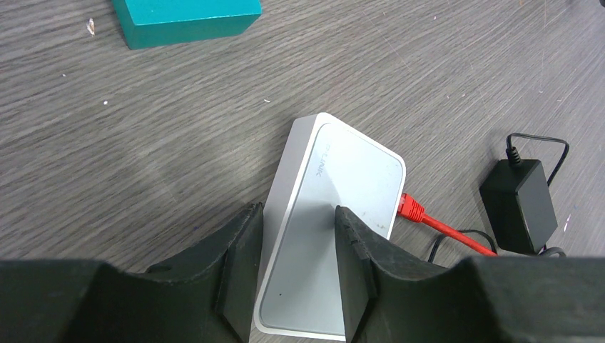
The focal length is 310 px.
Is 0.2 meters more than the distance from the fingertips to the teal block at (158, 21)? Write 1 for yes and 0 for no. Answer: 1
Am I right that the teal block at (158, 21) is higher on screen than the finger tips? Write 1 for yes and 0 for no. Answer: 1
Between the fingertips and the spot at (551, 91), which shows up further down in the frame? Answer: the fingertips
